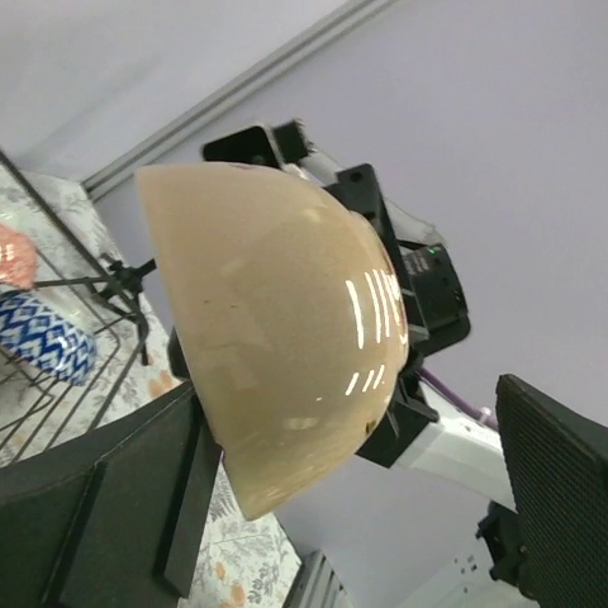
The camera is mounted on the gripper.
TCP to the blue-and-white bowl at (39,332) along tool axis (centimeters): 20.1
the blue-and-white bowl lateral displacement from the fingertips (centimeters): left: 27.7
